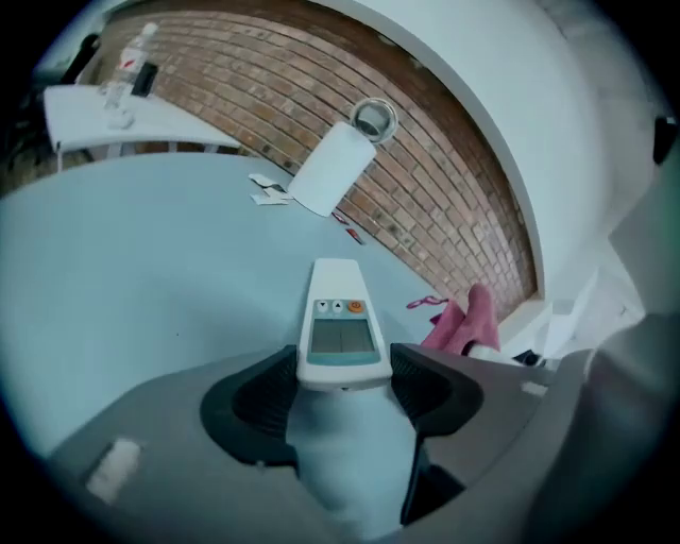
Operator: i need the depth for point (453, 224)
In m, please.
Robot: 0.66
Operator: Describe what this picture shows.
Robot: A wide-angle view from a gripper shows a table with several items on it, beside a brick wall in a room.
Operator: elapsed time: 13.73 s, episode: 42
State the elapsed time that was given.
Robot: 13.73 s
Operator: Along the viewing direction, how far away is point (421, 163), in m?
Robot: 0.53
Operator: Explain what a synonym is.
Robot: A synonym is a word that means the same or nearly the same as another word.
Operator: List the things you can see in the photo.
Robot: White remote, white cylinder, pink cloth-like item, bottle, tables, brick wall, gripper
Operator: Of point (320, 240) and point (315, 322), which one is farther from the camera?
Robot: point (320, 240)
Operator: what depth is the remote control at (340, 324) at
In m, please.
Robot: 0.10
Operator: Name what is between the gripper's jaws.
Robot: A white remote control
